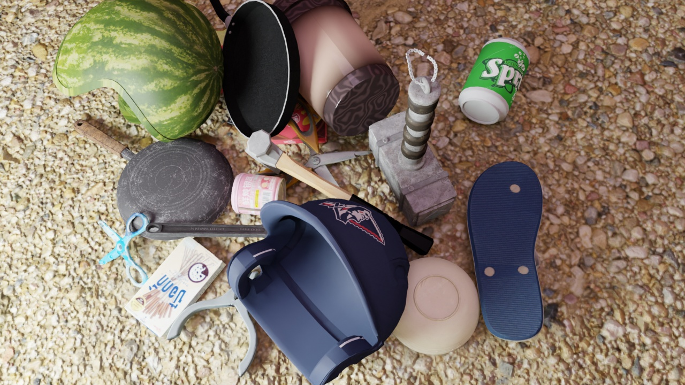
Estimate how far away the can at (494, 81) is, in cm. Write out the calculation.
Opposite edges: (515, 39), (476, 122)
Real size ≈ 16.2 cm
Size in pixels = √((515 - 476)² + (122 - 39)²) = 92 px
Focal length ≈ 490 px
Distance = focal length × real size / size in pixels = 490 × 16.2 / 92 = 86.3 cm
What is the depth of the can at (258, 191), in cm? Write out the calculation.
Opposite edges: (231, 193), (285, 193)
Real size ≈ 8.9 cm
Size in pixels = 285 - 231 = 54 px
Distance = focal length × real size / size in pixels = 490 × 8.9 / 54 = 80.8 cm
